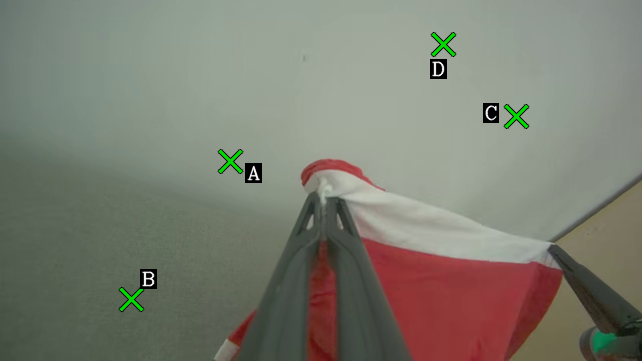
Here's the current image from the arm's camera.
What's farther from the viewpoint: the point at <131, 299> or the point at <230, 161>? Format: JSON {"answer": "point at <230, 161>"}
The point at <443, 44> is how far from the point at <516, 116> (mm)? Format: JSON {"answer_mm": 321}
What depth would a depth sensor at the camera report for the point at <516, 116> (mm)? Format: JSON {"answer_mm": 589}
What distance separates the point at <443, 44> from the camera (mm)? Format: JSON {"answer_mm": 434}
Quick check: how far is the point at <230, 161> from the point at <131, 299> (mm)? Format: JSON {"answer_mm": 294}
